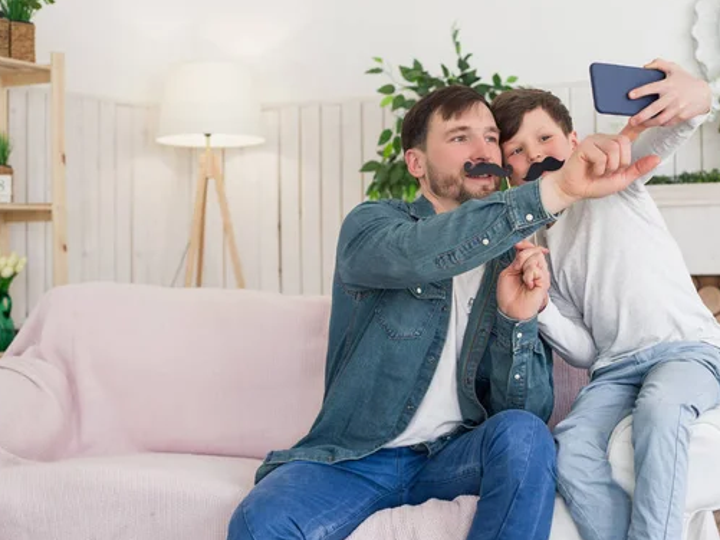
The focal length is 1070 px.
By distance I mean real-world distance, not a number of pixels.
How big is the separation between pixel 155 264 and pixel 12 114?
3.01ft

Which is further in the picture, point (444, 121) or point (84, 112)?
point (84, 112)

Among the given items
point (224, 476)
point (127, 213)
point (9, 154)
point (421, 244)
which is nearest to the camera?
point (421, 244)

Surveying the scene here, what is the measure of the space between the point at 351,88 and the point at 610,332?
257cm

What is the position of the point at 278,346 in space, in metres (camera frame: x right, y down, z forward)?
(-0.19, 0.18, 2.52)

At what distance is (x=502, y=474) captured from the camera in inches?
68.4

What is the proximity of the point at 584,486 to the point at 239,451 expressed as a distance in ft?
3.11

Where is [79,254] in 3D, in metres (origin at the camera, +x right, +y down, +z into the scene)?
(-1.10, -0.06, 4.24)

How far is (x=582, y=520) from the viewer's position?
70.0 inches

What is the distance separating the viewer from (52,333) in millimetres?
2611

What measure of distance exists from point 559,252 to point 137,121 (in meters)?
2.77

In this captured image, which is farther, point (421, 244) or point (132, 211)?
point (132, 211)

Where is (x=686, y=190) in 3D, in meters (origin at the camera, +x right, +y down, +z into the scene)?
(1.04, -0.26, 3.41)

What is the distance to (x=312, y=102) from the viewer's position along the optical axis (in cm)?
445

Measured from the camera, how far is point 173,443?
98.6 inches

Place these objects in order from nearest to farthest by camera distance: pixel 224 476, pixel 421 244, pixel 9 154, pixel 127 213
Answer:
1. pixel 421 244
2. pixel 224 476
3. pixel 9 154
4. pixel 127 213

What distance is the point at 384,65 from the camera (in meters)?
4.28

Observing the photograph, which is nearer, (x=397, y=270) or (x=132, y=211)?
(x=397, y=270)

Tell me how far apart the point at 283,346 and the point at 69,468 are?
22.5 inches

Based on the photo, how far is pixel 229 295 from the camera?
2659mm

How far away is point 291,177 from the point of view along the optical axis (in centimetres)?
451

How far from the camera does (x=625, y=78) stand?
1.73 metres

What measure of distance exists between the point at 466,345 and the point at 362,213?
30 centimetres
